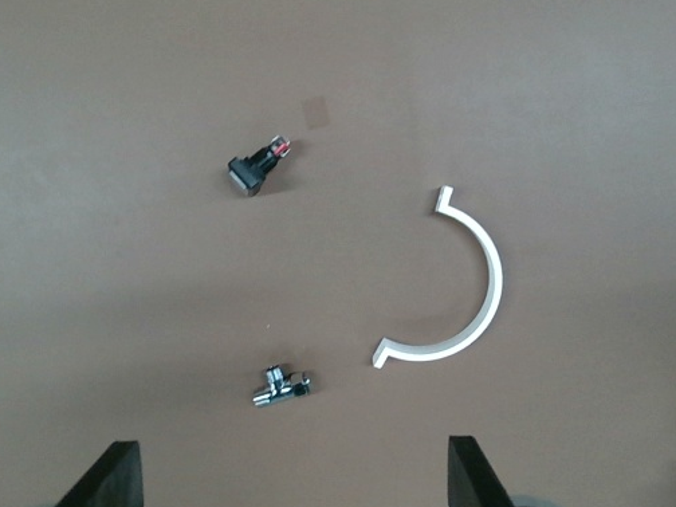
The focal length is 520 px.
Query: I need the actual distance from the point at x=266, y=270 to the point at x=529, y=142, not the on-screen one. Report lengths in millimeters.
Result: 294 mm
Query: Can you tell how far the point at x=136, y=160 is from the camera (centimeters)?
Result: 52.9 cm
